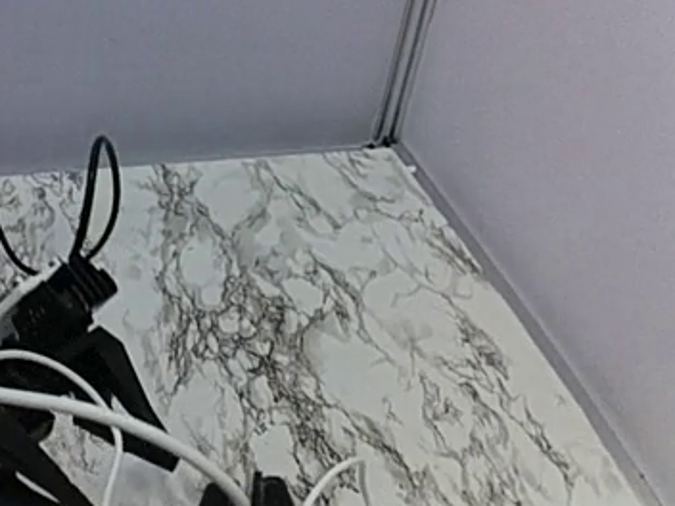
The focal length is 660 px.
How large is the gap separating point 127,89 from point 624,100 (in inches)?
24.81

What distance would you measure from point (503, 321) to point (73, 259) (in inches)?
23.22

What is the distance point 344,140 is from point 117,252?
469 mm

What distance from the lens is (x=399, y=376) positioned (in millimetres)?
684

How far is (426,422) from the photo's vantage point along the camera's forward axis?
0.65 metres

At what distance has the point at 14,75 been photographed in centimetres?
76.9

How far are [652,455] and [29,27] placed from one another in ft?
2.90

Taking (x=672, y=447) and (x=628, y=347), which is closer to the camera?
(x=672, y=447)

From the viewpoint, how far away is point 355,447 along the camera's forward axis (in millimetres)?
606

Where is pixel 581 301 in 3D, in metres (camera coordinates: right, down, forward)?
(0.280, 0.060, 0.727)

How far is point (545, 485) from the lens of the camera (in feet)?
2.01

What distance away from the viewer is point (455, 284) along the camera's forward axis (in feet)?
2.64

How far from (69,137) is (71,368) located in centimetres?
62.1

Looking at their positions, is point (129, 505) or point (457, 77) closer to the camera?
point (129, 505)

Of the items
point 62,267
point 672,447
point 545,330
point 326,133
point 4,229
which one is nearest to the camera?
point 62,267

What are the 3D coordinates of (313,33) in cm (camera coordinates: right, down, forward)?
(-3.1, -31.3, 91.1)

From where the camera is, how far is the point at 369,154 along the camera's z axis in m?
0.99

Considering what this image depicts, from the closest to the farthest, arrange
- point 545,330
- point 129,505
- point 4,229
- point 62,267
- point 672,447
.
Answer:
point 62,267 < point 129,505 < point 672,447 < point 4,229 < point 545,330

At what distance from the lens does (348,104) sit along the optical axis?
3.357 feet

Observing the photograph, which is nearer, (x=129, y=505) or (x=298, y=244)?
(x=129, y=505)

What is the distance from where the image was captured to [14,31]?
73.0cm

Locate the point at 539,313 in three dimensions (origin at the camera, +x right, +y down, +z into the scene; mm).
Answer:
(249, 77, 792)

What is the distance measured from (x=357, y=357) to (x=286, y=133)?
0.45 meters
